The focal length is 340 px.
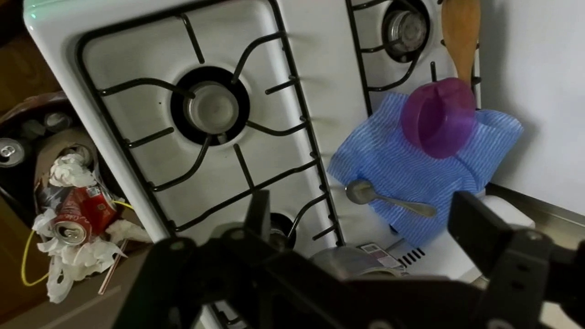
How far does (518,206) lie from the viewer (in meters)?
0.760

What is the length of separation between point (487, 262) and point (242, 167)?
372mm

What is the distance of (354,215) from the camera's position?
0.564 metres

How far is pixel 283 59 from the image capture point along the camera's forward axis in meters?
0.439

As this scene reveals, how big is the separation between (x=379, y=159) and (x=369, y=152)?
1.9cm

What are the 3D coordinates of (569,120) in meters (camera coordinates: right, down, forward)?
(0.484, -0.081, 0.592)

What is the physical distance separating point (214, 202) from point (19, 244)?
943 mm

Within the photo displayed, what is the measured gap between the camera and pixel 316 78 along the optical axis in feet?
1.511

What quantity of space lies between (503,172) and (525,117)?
0.147m

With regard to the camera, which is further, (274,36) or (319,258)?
(319,258)

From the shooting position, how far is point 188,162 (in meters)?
0.435

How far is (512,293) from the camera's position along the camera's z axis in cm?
8.1

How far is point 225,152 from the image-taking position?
454 mm

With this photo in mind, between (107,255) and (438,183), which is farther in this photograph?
(107,255)

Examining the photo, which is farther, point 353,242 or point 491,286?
point 353,242

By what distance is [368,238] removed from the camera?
1.944 ft

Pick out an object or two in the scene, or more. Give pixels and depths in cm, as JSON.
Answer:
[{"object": "blue cloth", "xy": [402, 168], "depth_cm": 54.3}, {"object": "wooden spatula", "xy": [461, 37], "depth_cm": 51.4}]

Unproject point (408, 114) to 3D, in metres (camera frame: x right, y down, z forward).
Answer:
(0.169, -0.078, 0.499)
